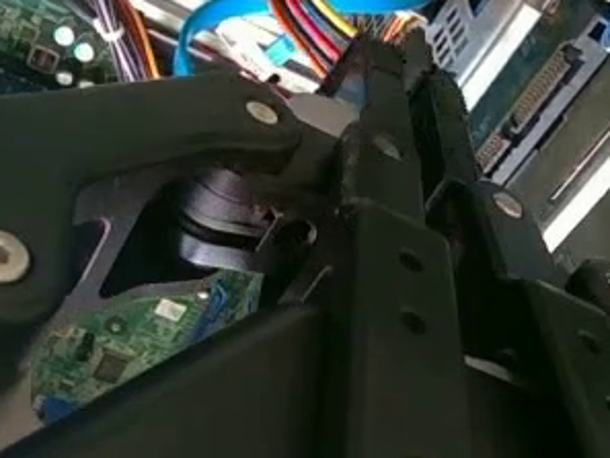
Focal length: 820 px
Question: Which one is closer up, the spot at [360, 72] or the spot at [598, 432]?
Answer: the spot at [598, 432]

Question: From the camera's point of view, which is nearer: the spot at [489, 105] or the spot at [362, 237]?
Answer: the spot at [362, 237]

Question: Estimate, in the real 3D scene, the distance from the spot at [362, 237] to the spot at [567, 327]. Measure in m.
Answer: roughly 0.026 m

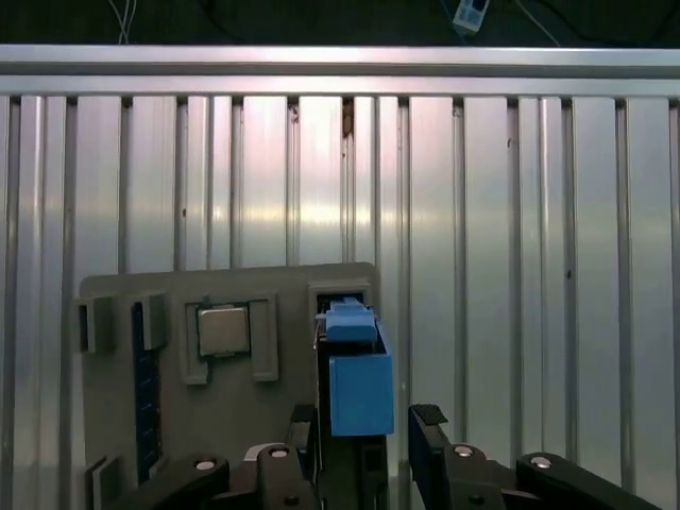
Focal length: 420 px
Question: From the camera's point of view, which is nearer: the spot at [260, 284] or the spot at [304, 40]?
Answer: the spot at [260, 284]

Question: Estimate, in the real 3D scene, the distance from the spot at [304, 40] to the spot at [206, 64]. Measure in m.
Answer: roughly 0.955 m

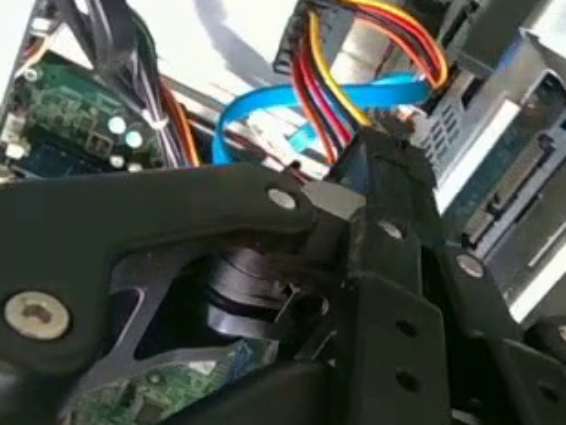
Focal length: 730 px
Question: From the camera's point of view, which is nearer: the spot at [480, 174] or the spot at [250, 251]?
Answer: the spot at [250, 251]

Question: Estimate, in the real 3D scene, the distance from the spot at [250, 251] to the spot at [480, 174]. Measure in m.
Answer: roughly 0.115 m

